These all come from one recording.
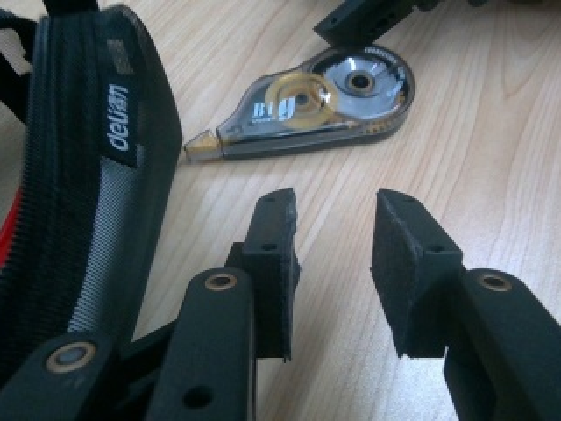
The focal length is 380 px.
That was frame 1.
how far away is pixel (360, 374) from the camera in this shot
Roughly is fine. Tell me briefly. In camera coordinates, pixel (360, 374) has a depth of 123 millimetres.
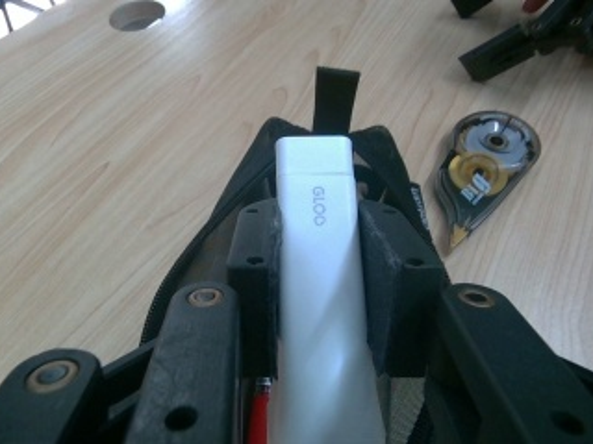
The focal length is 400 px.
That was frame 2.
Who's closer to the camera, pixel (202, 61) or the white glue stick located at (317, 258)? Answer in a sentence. Measured from the camera, the closer of pixel (202, 61) and the white glue stick located at (317, 258) is the white glue stick located at (317, 258).
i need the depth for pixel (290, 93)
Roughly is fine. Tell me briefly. Pixel (290, 93) has a depth from the camera of 286 millimetres.
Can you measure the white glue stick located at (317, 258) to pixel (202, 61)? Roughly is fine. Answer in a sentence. Measured in 3D, the distance from the white glue stick located at (317, 258) to pixel (202, 61) is 263 millimetres.
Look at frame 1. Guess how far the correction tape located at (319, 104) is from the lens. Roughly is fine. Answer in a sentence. The picture puts the correction tape located at (319, 104) at a depth of 159 millimetres.
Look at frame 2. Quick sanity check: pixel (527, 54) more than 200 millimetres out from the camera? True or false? True.
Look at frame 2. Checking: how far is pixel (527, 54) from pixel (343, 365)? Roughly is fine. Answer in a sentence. The actual distance between pixel (527, 54) and pixel (343, 365) is close to 260 millimetres.
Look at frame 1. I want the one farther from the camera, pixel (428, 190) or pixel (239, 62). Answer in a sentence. Between pixel (428, 190) and pixel (239, 62), the object deeper in the scene is pixel (239, 62).
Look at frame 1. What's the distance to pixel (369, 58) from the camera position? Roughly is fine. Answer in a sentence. Seen from the camera, pixel (369, 58) lies at a depth of 169 millimetres.
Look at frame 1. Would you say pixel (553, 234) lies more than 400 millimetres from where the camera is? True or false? False.
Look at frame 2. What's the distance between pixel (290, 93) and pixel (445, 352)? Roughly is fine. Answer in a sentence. Measured point to point, pixel (290, 93) and pixel (445, 352) are 244 millimetres apart.
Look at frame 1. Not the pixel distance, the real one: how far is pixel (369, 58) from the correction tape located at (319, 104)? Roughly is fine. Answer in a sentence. The Euclidean distance from pixel (369, 58) to the correction tape located at (319, 104) measures 35 millimetres.
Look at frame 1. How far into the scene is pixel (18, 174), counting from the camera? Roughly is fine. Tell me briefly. Pixel (18, 174) appears at a camera distance of 162 millimetres.
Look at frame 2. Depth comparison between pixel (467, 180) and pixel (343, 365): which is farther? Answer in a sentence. Of pixel (467, 180) and pixel (343, 365), the one farther from the camera is pixel (467, 180).
